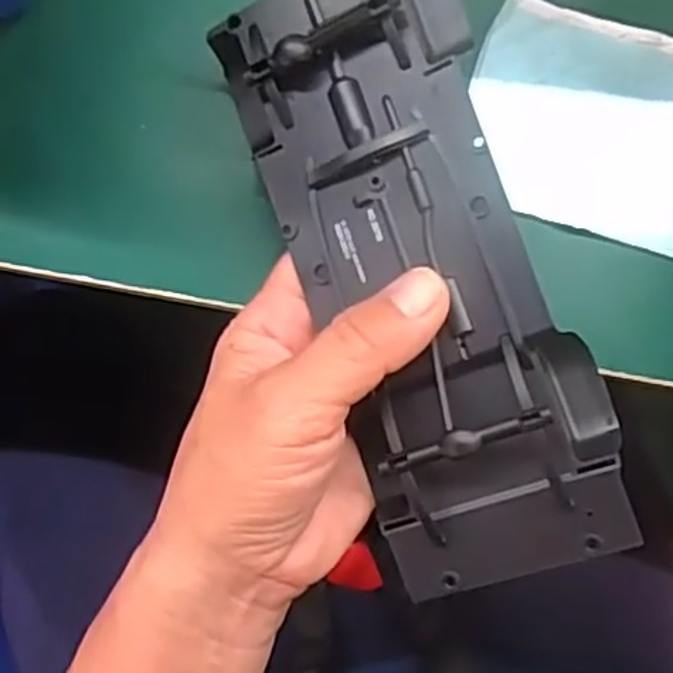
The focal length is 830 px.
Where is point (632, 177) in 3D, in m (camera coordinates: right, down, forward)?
(0.104, -0.055, 0.301)

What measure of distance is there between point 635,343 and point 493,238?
3.26 inches

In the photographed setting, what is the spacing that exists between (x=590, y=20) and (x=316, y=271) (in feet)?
0.428

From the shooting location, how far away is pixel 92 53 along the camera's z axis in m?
0.306

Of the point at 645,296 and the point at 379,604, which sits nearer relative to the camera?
the point at 645,296

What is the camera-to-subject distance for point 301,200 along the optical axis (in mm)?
266

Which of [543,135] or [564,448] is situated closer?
[564,448]

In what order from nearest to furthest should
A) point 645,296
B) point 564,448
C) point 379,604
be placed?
1. point 564,448
2. point 645,296
3. point 379,604

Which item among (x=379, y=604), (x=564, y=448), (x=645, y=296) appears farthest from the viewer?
(x=379, y=604)

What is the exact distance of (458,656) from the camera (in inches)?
15.46

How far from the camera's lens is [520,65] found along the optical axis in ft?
0.979

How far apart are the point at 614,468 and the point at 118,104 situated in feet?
0.698

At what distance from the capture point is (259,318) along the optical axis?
0.866 feet

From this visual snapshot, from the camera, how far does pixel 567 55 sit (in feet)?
0.973

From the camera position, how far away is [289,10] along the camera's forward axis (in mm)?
267

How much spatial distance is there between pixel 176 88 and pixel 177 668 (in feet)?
0.656

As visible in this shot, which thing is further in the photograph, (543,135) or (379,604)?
(379,604)

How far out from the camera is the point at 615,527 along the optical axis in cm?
24.1

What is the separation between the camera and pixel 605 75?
29.9cm

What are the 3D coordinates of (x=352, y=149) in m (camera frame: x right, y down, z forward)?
(0.005, -0.057, 0.259)

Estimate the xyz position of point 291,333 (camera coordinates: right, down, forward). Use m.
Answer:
(-0.014, -0.001, 0.262)

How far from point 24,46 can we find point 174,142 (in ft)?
0.212

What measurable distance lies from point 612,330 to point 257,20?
0.159 m
